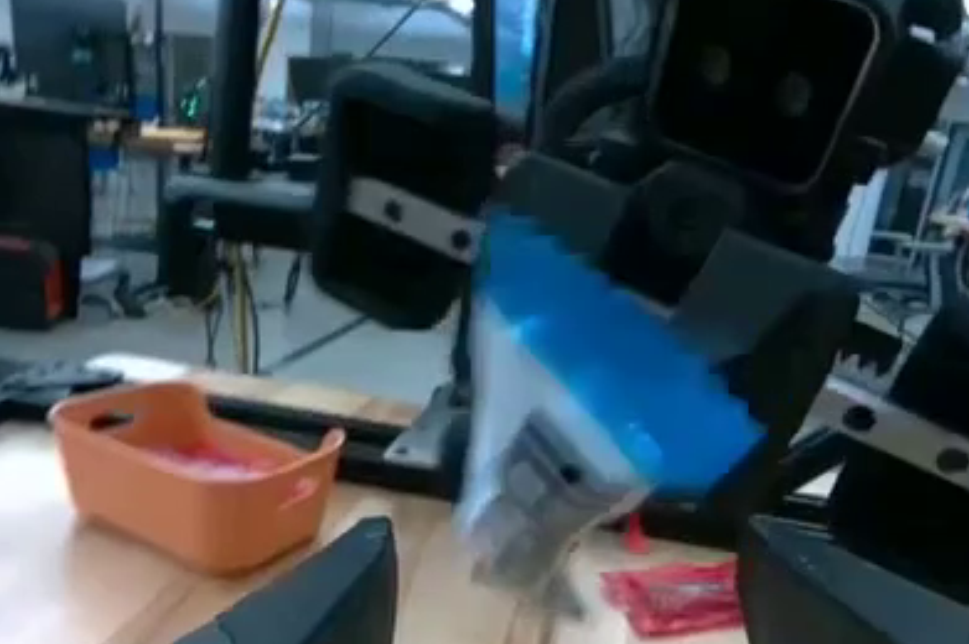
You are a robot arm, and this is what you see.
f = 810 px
(1) What forward distance along the gripper's pointing direction separates the fingertips from the orange bin seen at x=184, y=479? In centimeters, please.
Solution: 26.4 cm
(2) How much left-right adjustment before the fingers are lined up with the orange bin seen at x=184, y=479? In centimeters, please.
Solution: Left by 16.6 cm
